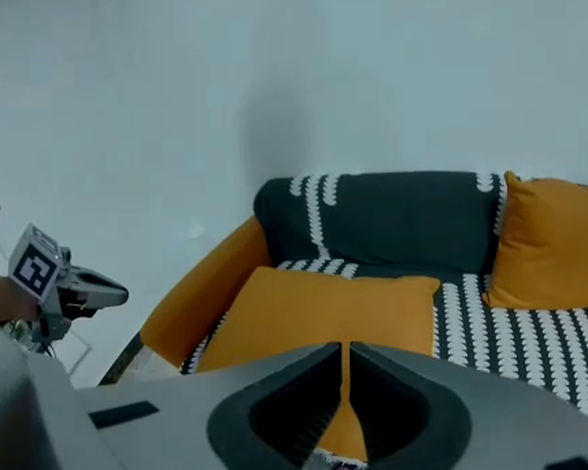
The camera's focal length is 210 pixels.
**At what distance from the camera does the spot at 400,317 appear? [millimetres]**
It's 331 millimetres away.

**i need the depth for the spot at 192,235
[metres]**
That's 1.250 metres.

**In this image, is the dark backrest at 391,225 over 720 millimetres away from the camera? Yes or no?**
No.

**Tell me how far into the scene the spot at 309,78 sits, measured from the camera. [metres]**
Its depth is about 0.523 metres.

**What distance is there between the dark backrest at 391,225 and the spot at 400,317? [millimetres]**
Roughly 311 millimetres.

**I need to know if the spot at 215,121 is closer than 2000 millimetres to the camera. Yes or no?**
Yes.

